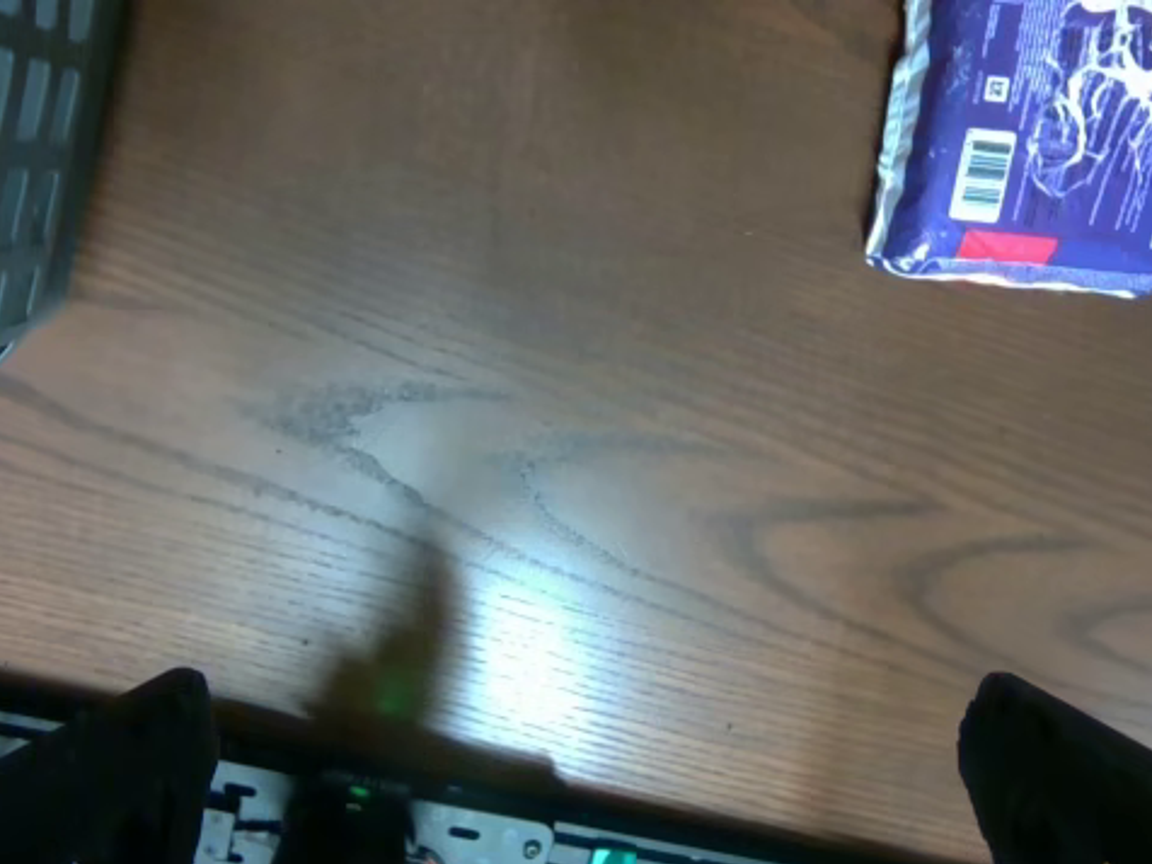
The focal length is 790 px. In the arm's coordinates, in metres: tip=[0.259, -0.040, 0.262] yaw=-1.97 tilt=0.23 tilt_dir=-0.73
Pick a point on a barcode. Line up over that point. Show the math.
Barcode: at (991, 144)
Spot straight below the gripper: (536, 370)
Offset right in the picture ~ 0.169 m
Offset up in the picture ~ 0.095 m
Picture right, in the arm's axes = (cos(yaw), sin(yaw)) = (cos(-1.97), sin(-1.97)) = (-0.389, -0.921)
Picture up, in the arm's axes = (-sin(yaw), cos(yaw)) = (0.921, -0.389)
Move = offset right * picture right + offset up * picture up = 0.169 * (-0.389, -0.921) + 0.095 * (0.921, -0.389) = (0.022, -0.193) m
Goal = tip + move = (0.259, -0.040) + (0.022, -0.193) = (0.281, -0.233) m
Distance to move = sqrt(0.022**2 + (-0.193)**2) = 0.194 m
Already lined up (within 0.02 m)? 0.194 >= 0.02, so no
